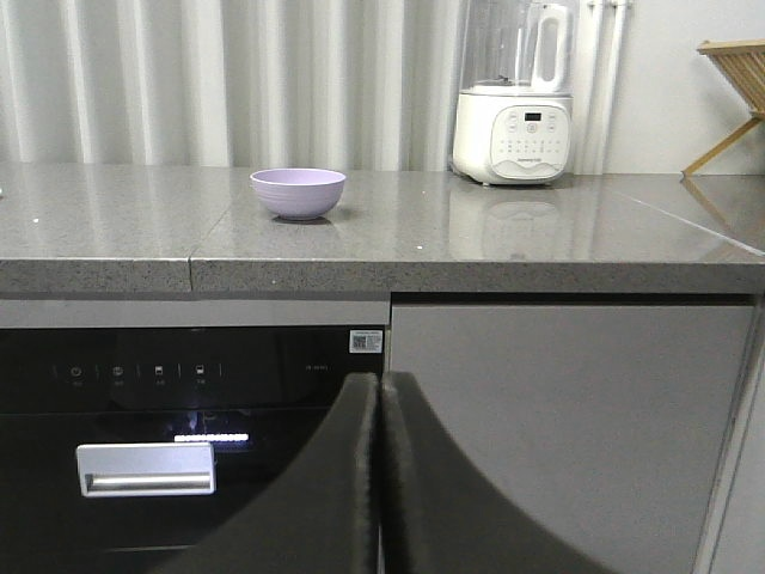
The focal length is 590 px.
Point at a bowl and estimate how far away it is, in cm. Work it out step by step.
Pixel: (297, 193)
Endpoints: (256, 194), (342, 194)
Apparent size = 342 − 256 = 86 px
True size ≈ 11.9 cm
Distance = focal length × true size / apparent size = 590 × 11.9 / 86 = 81.6 cm
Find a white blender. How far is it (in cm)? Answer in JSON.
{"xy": [516, 98], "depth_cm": 107.9}
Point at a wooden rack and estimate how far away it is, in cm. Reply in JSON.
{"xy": [735, 81], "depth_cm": 119.2}
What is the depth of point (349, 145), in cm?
128.1
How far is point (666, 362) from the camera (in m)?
0.784
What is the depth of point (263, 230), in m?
0.790
